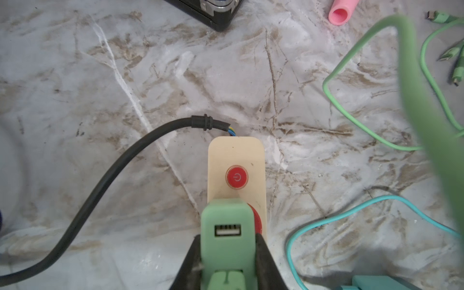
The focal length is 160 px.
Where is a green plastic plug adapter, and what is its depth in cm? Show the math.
Pixel: (228, 240)
Opposite edges: (200, 245), (255, 243)
Apparent size = sqrt((255 - 200)^2 + (245 - 243)^2) = 55 px
Actual size ≈ 2.8 cm
Distance = focal length * actual size / apparent size = 160 * 2.8 / 55 = 8.1 cm
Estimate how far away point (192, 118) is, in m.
0.14
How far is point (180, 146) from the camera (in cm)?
14.5
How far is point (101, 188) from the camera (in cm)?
12.9
